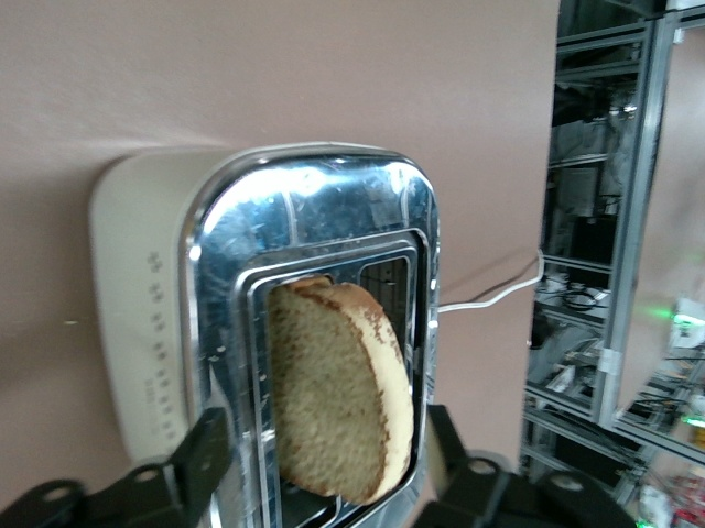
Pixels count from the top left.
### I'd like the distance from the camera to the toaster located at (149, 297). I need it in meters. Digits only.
0.186

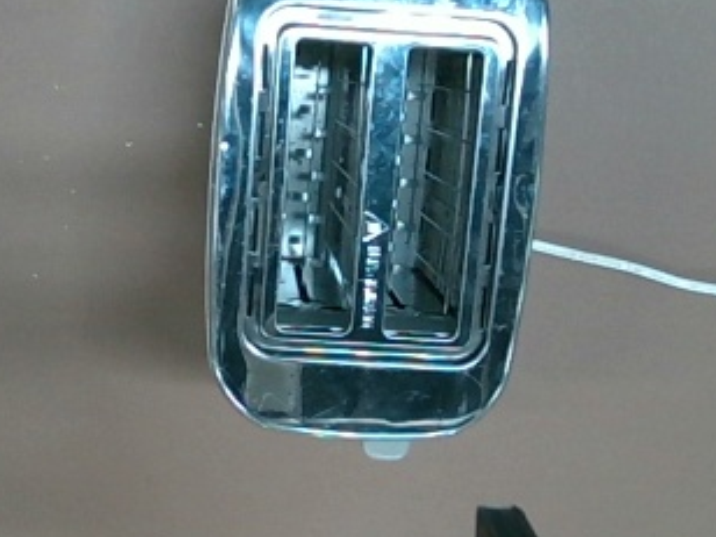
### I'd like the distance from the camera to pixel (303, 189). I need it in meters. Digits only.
0.479

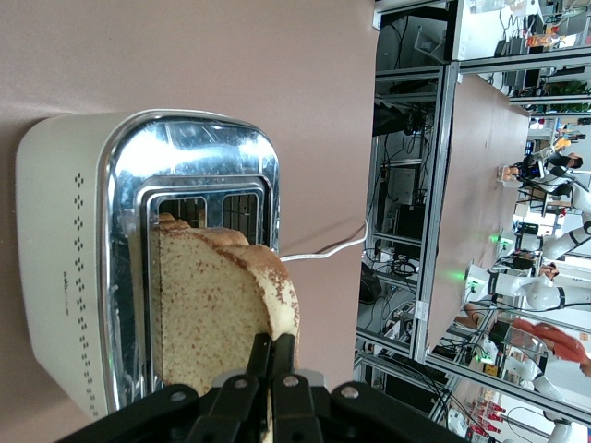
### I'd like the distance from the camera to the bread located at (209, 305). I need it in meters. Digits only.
0.183

